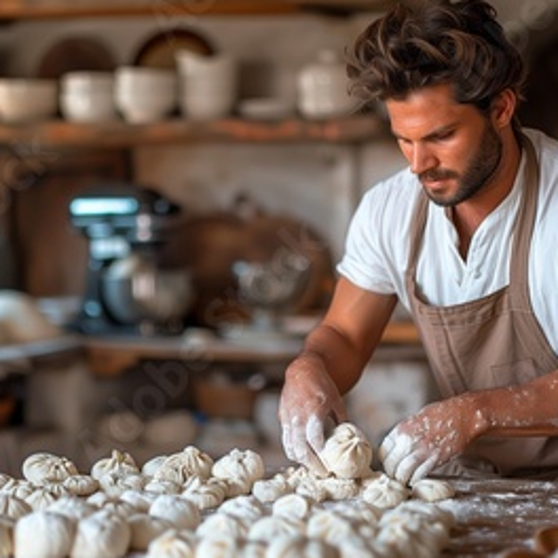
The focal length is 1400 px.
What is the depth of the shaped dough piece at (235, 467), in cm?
277.0
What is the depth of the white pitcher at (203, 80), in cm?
594.1
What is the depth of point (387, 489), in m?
2.60
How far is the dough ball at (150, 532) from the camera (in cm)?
231.1
